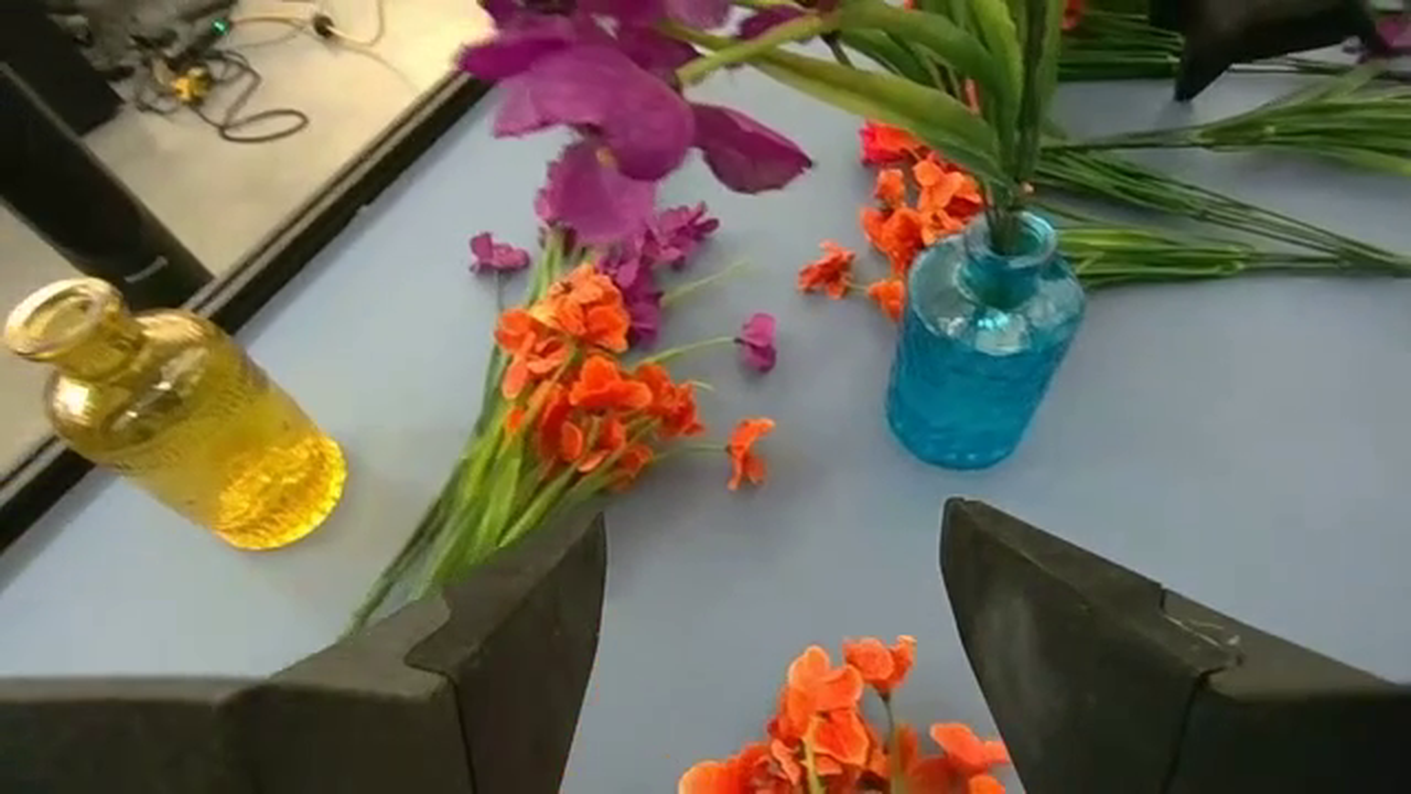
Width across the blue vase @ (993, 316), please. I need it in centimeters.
5.7 cm
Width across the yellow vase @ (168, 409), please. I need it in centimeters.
6.3 cm
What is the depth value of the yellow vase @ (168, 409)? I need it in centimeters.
26.1 cm
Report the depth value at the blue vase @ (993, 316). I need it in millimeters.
250 mm
